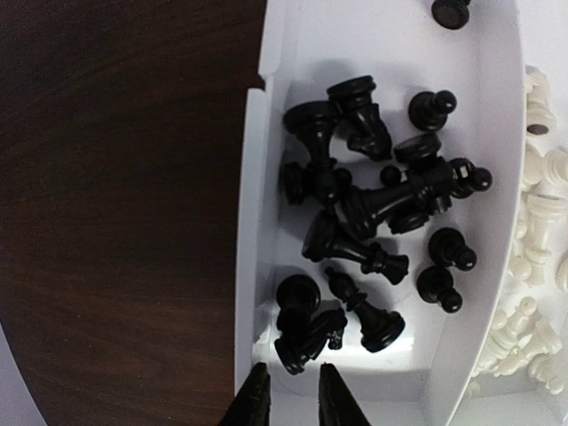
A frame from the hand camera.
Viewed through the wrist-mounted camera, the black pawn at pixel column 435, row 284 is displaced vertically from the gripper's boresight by 0.022 m up.
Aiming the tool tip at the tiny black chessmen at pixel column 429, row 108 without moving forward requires 0.047 m to the right and 0.085 m up.
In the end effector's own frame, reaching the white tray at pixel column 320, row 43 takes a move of 0.010 m to the right, 0.108 m up and 0.060 m forward.
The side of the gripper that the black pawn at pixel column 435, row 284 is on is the right.
